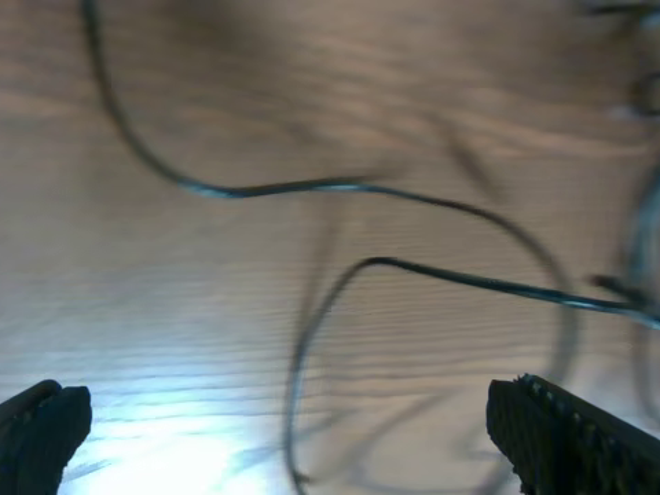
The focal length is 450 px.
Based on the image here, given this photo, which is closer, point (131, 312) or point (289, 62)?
point (131, 312)

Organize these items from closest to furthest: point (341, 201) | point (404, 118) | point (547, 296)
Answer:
point (341, 201) → point (404, 118) → point (547, 296)

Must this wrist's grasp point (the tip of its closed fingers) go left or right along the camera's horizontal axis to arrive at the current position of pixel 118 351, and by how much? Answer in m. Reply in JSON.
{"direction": "left", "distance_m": 0.111}

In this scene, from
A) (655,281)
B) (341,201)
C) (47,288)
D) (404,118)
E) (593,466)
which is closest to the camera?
(593,466)

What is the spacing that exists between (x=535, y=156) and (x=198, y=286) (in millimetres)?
287

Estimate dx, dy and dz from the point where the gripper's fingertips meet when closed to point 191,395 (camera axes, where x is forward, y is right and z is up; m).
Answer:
(0.166, -0.074, -0.055)

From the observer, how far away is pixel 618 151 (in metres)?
0.42

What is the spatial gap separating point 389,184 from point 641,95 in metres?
0.28

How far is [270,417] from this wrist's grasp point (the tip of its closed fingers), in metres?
0.20

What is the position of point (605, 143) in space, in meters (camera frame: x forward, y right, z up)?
(0.411, 0.240, 0.091)

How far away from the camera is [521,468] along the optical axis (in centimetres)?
9.0

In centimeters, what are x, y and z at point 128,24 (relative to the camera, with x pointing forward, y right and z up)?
(24.4, -11.5, 12.8)

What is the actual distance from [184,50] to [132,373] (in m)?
0.19

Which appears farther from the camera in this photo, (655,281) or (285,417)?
(655,281)

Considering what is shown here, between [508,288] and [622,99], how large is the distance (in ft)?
0.69

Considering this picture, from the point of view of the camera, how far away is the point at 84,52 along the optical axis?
235mm

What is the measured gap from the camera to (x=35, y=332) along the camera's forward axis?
8.87 inches

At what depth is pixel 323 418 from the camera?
0.977 ft

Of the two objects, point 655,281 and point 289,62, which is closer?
point 289,62

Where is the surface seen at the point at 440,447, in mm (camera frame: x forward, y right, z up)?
(338, 81, -149)

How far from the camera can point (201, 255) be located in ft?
0.86

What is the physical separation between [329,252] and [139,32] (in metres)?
0.17

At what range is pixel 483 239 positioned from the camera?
0.35m

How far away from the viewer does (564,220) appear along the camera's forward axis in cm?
39.0

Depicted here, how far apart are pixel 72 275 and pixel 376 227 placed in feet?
0.63

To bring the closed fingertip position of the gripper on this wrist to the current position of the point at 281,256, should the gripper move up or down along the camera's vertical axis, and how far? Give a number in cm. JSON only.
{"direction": "up", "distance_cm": 2.8}

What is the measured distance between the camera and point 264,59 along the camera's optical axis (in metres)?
0.28
